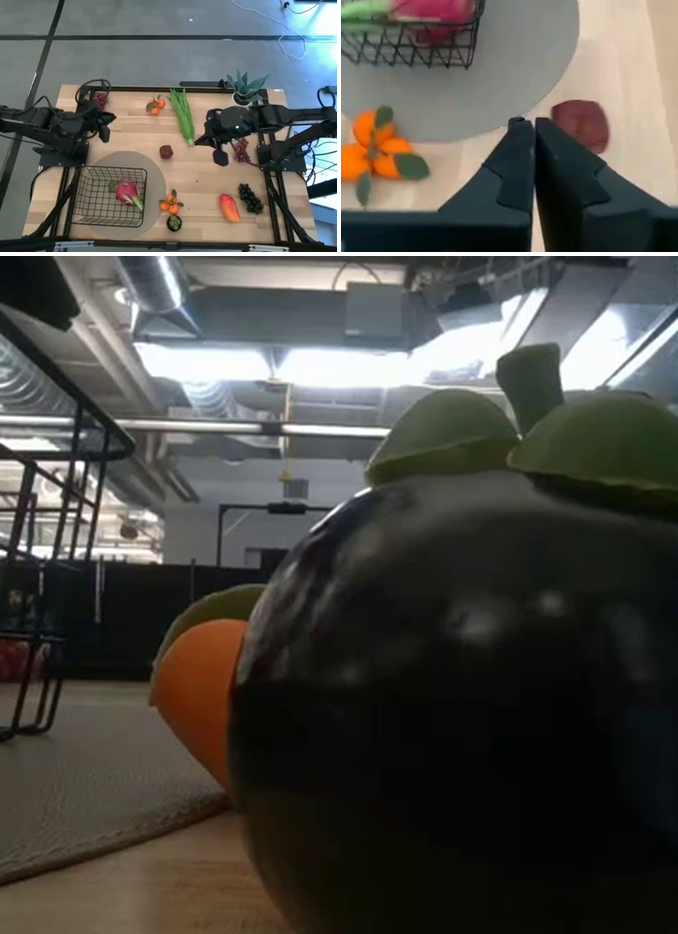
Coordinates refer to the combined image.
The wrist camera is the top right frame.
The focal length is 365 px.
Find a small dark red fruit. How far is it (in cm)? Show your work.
Location: (580, 122)
Edges: (562, 102), (609, 138)
Apparent span = sqrt((609 - 562)^2 + (138 - 102)^2) = 59 px
Real span ≈ 5.6 cm
Depth = focal length * real span / apparent span = 365 * 5.6 / 59 = 34.6 cm
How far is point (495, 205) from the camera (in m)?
0.06
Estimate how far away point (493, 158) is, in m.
0.08
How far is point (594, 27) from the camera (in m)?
0.49
